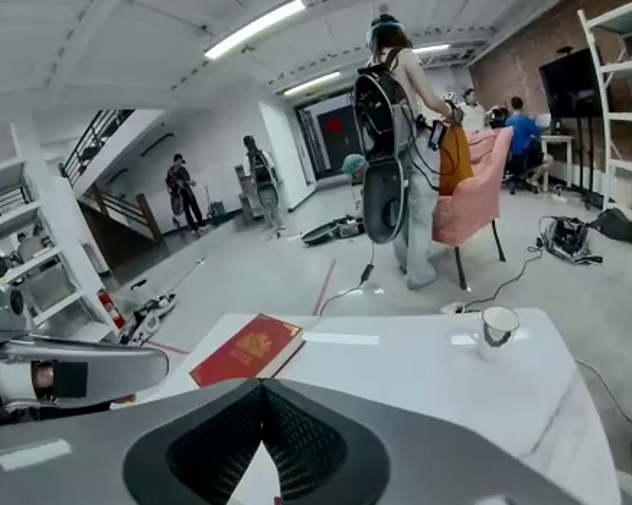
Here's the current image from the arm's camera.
**Out of the book at pixel column 251, row 345 and the spot at column 75, row 166, which is closer in?
(A) the spot at column 75, row 166
(B) the book at pixel column 251, row 345**
B

**Is the spot at column 336, row 238 more remote from the camera than the spot at column 318, row 292?
(A) No
(B) Yes**
B

**Work out how far the spot at column 129, row 85 is from the camera's viewpoint.
(A) 13 feet
(B) 6 feet
(C) 24 feet
(D) 47 feet**
B

**What's the depth of the spot at column 433, row 261 in this frame?
(A) 23 feet
(B) 5 feet
(C) 11 feet
(D) 49 feet**
B

**how far away is the spot at column 336, row 238 from the book at pixel column 251, row 345
(A) 7 feet
(B) 11 feet**
A

